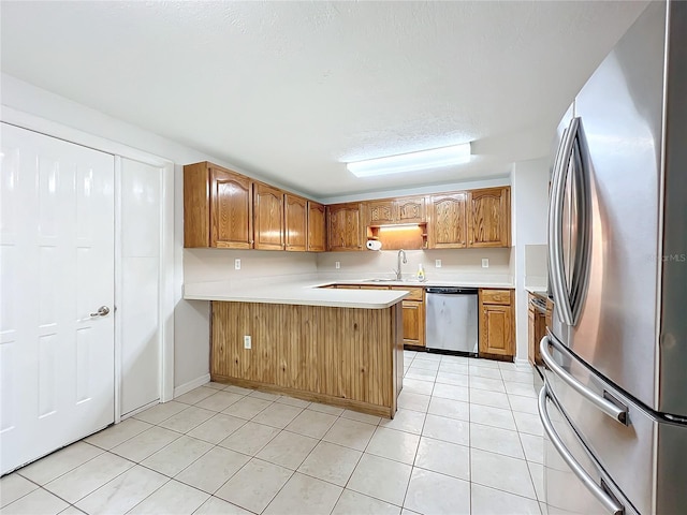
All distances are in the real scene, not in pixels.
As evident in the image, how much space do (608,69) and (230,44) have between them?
159 cm

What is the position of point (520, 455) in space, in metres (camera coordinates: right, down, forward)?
(1.11, 1.24, 1.85)

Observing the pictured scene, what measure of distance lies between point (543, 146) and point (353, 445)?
3203 millimetres

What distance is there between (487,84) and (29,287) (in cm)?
317

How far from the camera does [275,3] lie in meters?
1.28

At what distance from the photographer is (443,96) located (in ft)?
6.59

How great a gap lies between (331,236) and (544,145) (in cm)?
312

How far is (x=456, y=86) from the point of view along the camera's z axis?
1896 mm

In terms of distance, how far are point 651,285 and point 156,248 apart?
3053 mm

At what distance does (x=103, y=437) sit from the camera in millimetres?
2107

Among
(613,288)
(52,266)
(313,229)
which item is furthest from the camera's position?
(313,229)

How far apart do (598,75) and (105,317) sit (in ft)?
10.1

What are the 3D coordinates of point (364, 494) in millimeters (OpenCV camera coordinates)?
(110, 1248, 1552)

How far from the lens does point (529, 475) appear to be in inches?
65.8

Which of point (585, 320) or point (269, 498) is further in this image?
point (269, 498)

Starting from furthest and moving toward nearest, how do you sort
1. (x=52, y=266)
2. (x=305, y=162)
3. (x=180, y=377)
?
(x=305, y=162), (x=180, y=377), (x=52, y=266)

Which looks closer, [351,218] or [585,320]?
[585,320]

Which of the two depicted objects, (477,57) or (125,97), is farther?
(125,97)

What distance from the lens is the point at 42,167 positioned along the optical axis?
1906 millimetres

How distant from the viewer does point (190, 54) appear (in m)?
1.58

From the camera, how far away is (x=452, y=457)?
6.02 feet

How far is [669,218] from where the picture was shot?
601 millimetres

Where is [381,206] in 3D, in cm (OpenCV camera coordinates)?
(60, -80, 460)
